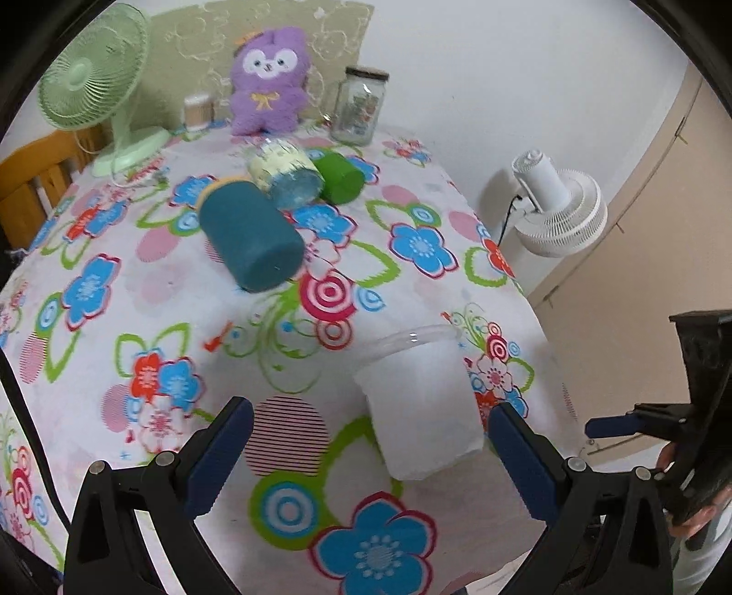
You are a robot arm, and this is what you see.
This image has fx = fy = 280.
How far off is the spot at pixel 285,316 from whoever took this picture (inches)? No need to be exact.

9

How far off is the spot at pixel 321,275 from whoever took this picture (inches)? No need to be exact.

10

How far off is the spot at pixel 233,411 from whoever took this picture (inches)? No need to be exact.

4

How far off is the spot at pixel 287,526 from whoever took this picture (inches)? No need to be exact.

5

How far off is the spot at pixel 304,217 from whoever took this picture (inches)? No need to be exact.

11

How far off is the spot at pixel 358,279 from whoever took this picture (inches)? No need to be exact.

10

